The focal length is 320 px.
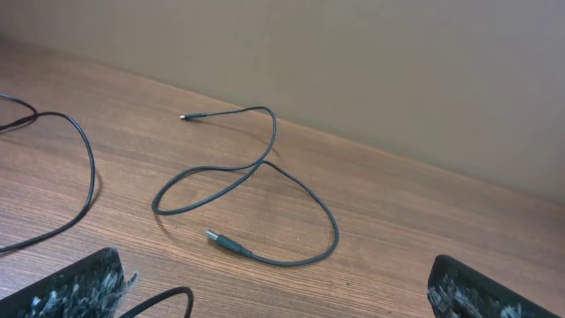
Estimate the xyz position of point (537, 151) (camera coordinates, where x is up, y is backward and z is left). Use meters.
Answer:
(0.015, -0.636, -0.507)

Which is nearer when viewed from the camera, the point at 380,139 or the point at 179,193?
the point at 179,193

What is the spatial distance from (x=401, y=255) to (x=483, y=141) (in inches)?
15.14

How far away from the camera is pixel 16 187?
0.308m

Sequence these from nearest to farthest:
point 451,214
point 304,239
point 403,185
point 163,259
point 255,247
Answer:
point 163,259, point 255,247, point 304,239, point 451,214, point 403,185

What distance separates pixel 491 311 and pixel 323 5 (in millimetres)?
552

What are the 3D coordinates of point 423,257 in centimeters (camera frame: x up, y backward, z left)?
(-12.2, -40.0, -17.4)

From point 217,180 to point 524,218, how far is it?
1.791 ft

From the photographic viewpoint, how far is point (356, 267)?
35.2 cm

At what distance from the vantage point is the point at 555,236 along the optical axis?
0.550 meters

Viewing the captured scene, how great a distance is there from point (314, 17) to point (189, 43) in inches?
9.07

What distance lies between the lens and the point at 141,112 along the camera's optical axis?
1.619 feet

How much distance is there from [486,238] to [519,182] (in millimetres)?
283

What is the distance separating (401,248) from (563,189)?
1.709 ft

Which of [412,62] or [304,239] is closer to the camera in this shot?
[304,239]

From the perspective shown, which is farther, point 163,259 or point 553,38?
point 553,38

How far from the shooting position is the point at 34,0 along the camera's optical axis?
0.565 meters

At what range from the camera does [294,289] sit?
0.997 feet

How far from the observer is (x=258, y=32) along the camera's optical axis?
567 millimetres

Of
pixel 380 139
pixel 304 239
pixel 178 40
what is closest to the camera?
pixel 304 239

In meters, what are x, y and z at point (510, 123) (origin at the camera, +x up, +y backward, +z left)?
(0.068, -0.613, -0.438)

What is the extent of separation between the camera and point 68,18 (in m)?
0.575

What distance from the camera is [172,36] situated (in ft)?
1.902
